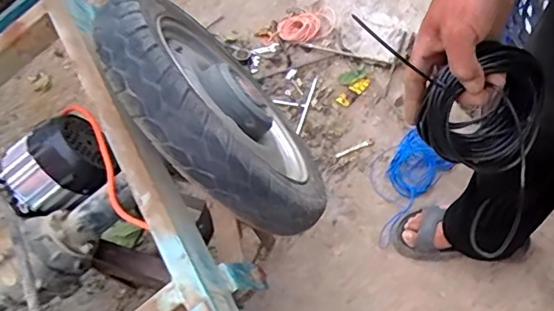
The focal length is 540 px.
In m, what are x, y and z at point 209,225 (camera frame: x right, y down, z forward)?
(-0.107, 0.115, 0.945)

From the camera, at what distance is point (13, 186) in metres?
0.904

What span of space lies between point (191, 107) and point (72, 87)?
40.81 inches

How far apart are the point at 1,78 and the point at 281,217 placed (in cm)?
52.7

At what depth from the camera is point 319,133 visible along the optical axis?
1331 millimetres

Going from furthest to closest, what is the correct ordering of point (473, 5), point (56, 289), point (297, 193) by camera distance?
1. point (56, 289)
2. point (297, 193)
3. point (473, 5)

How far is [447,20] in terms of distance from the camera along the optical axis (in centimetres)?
41.3

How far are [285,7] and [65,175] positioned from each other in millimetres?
913

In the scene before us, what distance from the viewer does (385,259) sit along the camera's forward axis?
1136 millimetres

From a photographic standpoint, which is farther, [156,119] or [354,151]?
[354,151]

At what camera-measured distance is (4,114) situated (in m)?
1.533

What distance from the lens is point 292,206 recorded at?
0.706 metres

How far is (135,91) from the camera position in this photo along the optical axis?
64.1cm

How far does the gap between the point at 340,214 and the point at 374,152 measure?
0.177 m

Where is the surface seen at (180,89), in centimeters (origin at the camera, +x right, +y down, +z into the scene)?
(-10.5, -7.6, 63.7)

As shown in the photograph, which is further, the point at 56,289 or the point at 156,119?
the point at 56,289

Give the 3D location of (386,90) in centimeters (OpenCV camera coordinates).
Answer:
(28.7, -17.0, 136.2)

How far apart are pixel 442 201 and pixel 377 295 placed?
254 mm

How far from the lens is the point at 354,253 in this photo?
1.163m

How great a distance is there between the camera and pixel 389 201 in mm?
1229

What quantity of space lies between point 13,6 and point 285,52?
0.689 meters

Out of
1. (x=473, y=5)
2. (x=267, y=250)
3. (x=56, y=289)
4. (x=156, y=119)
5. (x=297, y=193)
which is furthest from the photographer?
(x=267, y=250)

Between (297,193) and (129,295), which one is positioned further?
(129,295)
